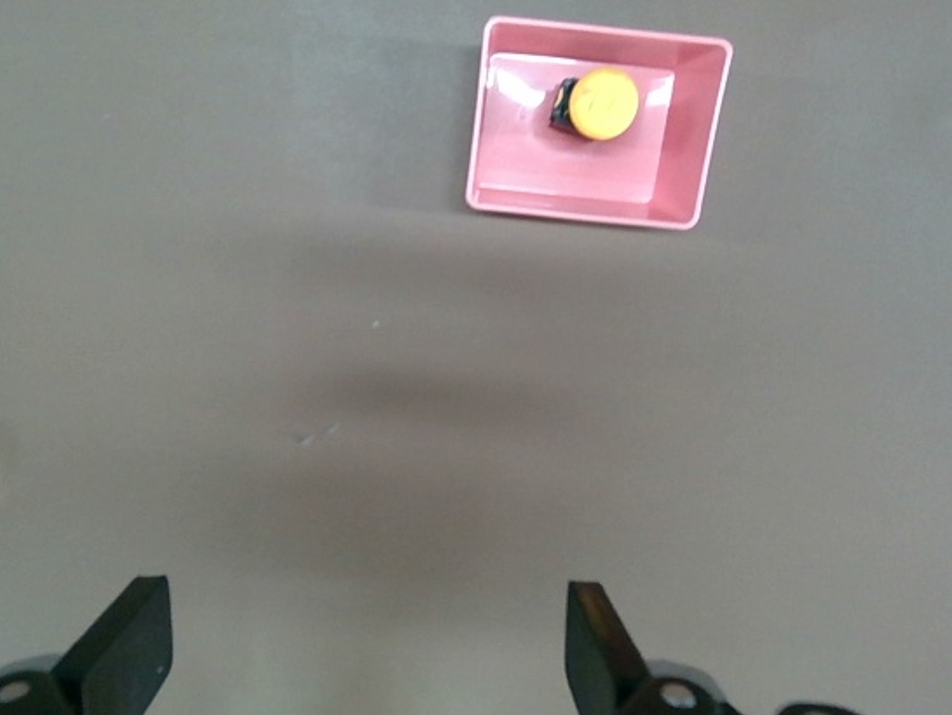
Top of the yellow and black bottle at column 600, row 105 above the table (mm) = 82
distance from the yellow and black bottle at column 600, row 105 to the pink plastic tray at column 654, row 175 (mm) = 108
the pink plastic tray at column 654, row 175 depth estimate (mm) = 473
